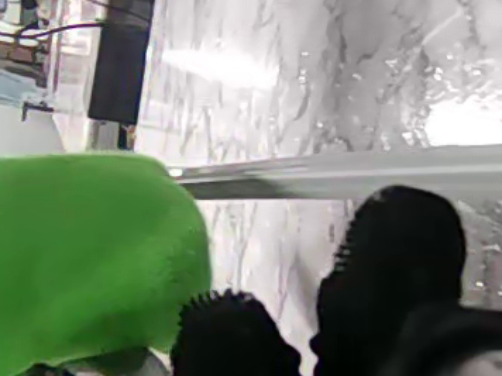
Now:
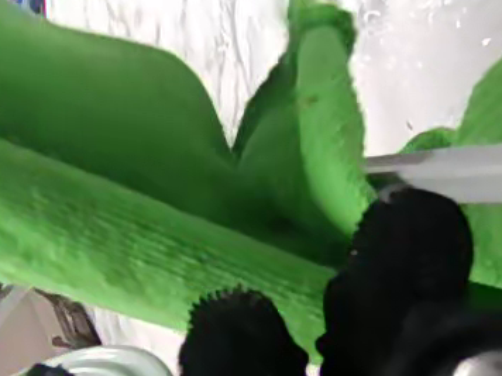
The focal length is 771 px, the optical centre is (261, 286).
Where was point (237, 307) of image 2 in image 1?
on the gripper
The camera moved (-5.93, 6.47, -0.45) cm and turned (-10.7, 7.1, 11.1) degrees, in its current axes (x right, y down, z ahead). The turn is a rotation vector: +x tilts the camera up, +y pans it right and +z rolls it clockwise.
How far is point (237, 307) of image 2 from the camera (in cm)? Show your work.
In image 1: it moves with the camera, so can't triangulate
Estimated depth ~ 12.1 cm
